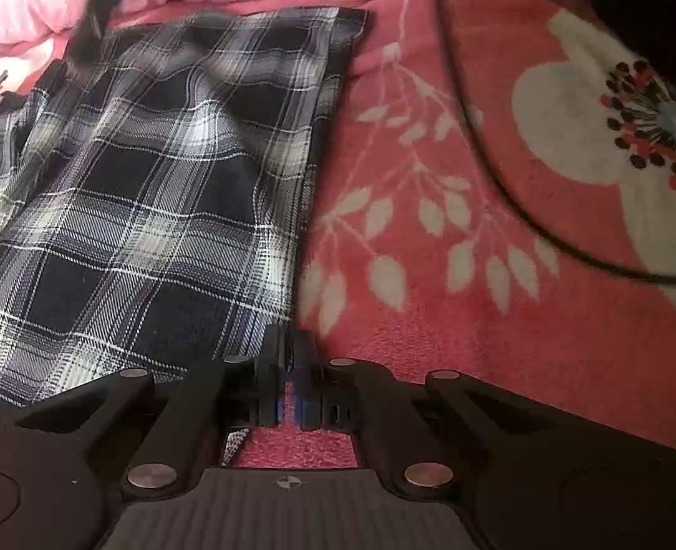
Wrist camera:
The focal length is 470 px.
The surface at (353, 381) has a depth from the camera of 10.0 centimeters.
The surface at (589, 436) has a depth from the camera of 6.7 centimeters.
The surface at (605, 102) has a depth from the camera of 22.3 centimeters.
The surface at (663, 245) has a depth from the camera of 17.1 centimeters.
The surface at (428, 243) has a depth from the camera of 18.0 centimeters.
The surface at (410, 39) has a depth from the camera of 26.1 centimeters.
